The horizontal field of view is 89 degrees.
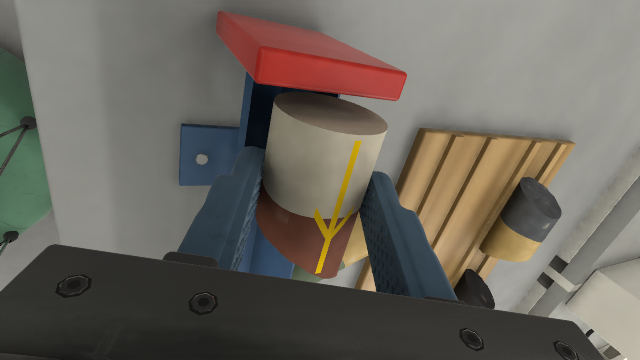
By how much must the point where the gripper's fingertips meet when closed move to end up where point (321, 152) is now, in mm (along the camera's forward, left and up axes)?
(-35, -3, 9)

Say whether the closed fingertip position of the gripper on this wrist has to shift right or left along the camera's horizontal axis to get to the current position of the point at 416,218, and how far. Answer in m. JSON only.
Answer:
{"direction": "right", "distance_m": 0.039}

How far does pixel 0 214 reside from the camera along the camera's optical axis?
767 millimetres

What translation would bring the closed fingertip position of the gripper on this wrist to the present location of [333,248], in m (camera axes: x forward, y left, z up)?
(-0.009, -0.009, -0.031)

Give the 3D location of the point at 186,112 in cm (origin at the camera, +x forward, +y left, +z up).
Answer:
(18.4, 7.5, 3.8)

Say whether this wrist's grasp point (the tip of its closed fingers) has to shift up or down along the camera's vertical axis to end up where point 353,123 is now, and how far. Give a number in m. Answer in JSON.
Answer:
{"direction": "up", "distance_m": 0.021}

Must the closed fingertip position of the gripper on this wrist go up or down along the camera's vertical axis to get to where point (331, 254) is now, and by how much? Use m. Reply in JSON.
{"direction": "down", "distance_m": 0.034}

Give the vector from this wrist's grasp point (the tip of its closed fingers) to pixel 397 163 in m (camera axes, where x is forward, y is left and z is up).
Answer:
(0.121, -0.068, 0.013)

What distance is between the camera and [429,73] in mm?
237

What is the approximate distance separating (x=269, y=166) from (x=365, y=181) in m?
0.04

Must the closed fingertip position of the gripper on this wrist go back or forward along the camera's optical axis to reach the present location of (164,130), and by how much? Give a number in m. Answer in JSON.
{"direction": "forward", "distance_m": 0.032}

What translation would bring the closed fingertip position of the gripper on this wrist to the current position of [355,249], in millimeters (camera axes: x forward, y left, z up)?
(84, -29, -51)

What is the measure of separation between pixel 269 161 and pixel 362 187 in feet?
0.13

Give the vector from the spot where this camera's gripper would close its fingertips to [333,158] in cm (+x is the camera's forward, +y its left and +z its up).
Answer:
(-3.4, -0.8, 0.7)

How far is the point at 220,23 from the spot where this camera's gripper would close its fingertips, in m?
0.09

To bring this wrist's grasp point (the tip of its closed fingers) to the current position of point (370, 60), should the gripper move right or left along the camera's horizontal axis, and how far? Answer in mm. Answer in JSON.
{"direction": "right", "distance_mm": 23}

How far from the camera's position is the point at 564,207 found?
0.45m

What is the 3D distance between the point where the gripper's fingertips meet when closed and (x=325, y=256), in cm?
3.6

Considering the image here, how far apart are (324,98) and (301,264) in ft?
0.25

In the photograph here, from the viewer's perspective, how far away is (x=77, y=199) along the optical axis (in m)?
0.19
